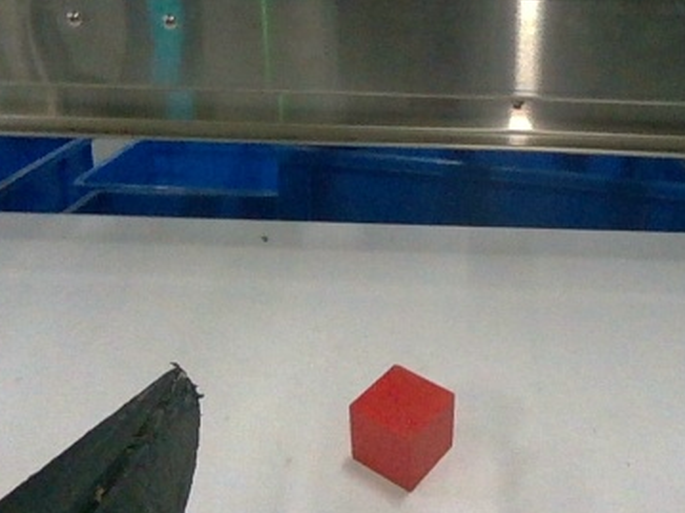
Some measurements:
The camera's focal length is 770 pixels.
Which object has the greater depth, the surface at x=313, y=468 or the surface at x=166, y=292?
The more distant is the surface at x=166, y=292.

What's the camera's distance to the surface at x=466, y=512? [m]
0.336 m from the camera.

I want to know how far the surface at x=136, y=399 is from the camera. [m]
It's about 0.095 m away.

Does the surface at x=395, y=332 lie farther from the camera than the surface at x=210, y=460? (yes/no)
yes

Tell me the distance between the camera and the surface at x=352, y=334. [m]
Looks like 0.446 m.

